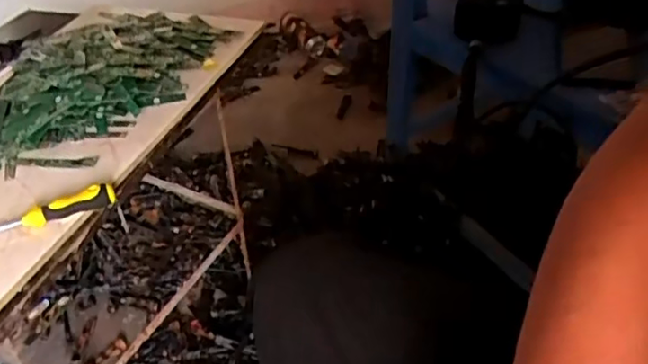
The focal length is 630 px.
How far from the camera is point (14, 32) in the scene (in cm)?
87.0

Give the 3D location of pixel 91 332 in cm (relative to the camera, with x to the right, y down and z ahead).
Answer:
(-37.1, 23.9, 98.3)

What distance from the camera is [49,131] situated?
65.6 cm

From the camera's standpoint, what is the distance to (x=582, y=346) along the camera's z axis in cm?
32.4

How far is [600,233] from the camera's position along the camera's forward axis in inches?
13.01

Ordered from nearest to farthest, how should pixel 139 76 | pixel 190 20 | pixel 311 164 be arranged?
pixel 139 76 < pixel 190 20 < pixel 311 164

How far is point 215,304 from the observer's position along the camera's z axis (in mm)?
994

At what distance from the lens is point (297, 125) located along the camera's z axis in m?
1.330

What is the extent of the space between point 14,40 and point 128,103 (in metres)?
0.329

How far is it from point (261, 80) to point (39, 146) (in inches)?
31.84

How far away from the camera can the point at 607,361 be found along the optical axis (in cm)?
32.3

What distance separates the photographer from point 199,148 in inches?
49.42

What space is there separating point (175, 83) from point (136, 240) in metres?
0.466

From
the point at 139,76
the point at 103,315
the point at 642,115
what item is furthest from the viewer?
the point at 103,315

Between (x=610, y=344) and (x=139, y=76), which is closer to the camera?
(x=610, y=344)

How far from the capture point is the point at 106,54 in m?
0.696

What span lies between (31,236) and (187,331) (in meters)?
0.461

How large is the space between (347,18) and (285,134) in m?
0.365

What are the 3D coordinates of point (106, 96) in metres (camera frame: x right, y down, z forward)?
(-0.236, -0.093, 0.665)

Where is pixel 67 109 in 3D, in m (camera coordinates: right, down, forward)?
(-0.273, -0.078, 0.650)

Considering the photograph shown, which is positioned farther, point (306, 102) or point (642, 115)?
point (306, 102)

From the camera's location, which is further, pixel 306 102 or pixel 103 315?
pixel 306 102

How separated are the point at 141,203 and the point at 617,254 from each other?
94.9 centimetres
